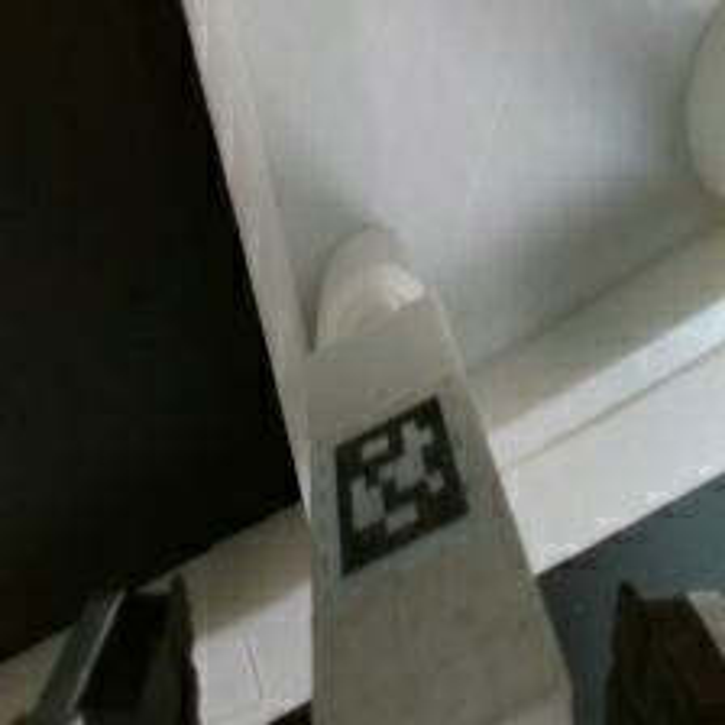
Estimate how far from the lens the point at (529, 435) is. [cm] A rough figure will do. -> 14 cm
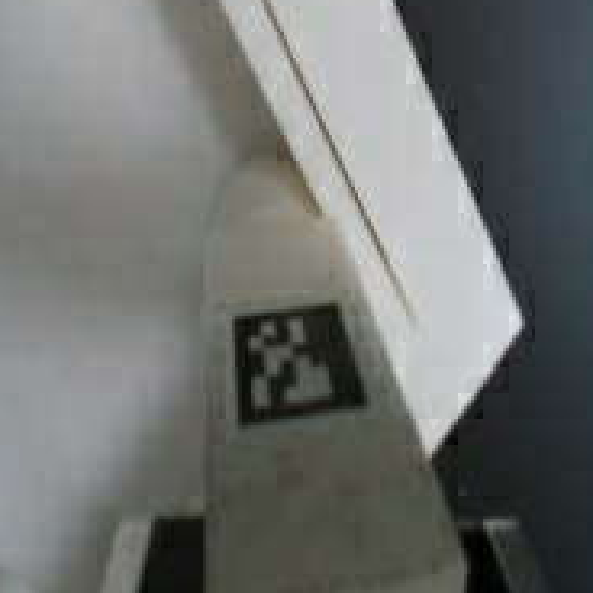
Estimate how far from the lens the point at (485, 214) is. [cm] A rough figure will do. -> 16 cm
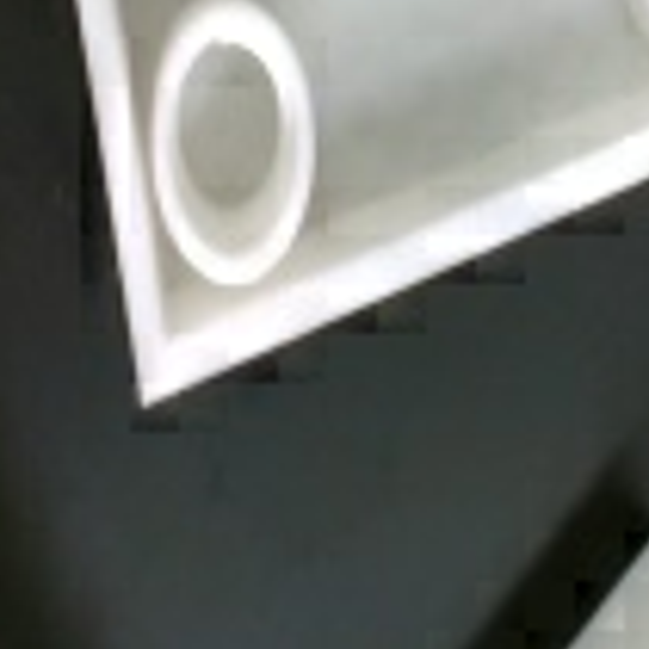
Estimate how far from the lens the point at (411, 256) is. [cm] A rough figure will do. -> 21 cm
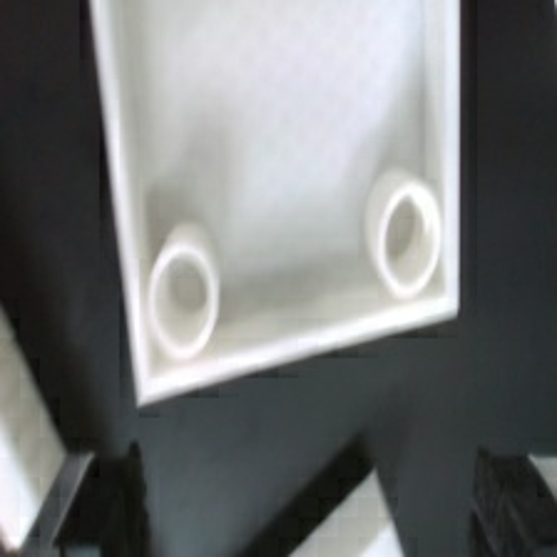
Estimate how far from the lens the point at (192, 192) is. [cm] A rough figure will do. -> 21 cm
